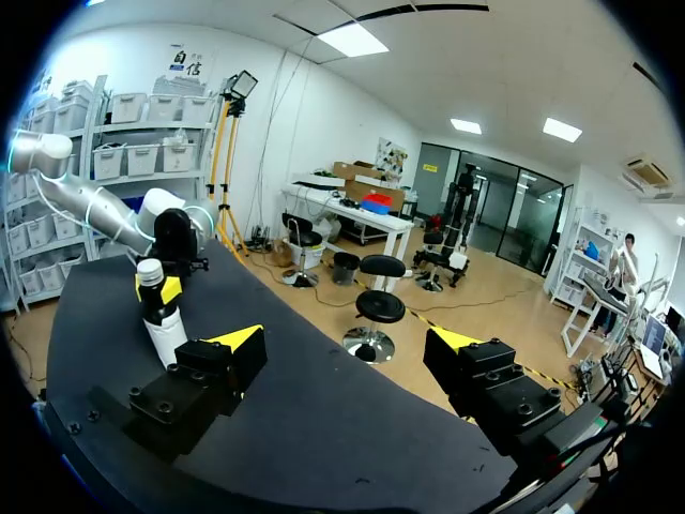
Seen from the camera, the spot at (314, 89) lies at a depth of 7 feet.
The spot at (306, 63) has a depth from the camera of 7 feet.
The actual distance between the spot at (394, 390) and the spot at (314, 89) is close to 10 feet.
